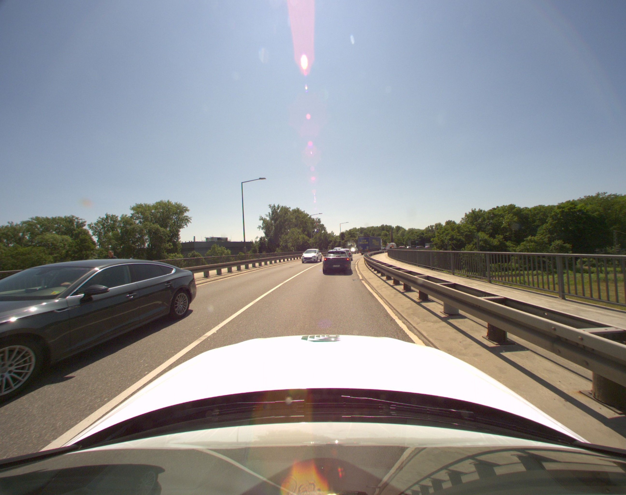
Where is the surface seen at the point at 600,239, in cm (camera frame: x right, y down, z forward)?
(8838, -216, 7321)

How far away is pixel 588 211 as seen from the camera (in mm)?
75161

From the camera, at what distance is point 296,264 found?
23.0 meters

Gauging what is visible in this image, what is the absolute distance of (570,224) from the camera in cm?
7528

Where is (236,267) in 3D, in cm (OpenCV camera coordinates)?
(-651, 174, 1888)

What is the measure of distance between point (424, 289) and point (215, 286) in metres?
8.34

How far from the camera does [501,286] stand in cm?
692

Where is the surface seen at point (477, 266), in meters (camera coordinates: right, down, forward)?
(5.52, 0.71, 8.08)

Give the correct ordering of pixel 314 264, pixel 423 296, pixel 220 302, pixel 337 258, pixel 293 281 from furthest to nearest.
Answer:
pixel 314 264, pixel 337 258, pixel 293 281, pixel 220 302, pixel 423 296

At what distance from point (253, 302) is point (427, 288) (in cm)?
457

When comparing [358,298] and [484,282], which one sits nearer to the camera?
[358,298]

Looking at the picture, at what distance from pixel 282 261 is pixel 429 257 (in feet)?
56.4

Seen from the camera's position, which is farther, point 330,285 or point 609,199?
point 609,199

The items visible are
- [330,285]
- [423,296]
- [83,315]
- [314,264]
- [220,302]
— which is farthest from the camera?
[314,264]

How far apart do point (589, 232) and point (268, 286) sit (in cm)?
11034

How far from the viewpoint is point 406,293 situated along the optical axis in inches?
267

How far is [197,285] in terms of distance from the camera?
608 centimetres

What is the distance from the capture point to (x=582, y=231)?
73.9 metres

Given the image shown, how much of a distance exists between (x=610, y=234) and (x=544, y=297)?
110499mm

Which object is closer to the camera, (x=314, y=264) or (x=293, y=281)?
(x=293, y=281)

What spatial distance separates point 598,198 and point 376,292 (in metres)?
117

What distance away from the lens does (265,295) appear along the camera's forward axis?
25.5 ft

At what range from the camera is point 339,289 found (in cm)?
848
